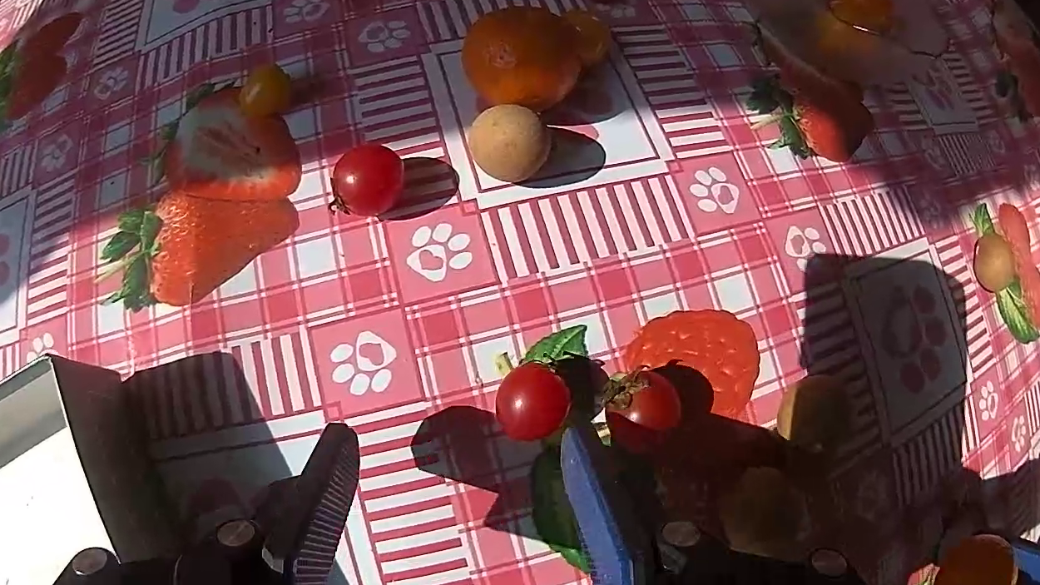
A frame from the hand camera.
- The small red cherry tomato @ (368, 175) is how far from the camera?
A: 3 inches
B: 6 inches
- B
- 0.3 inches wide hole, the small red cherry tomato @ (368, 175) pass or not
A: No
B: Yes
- A
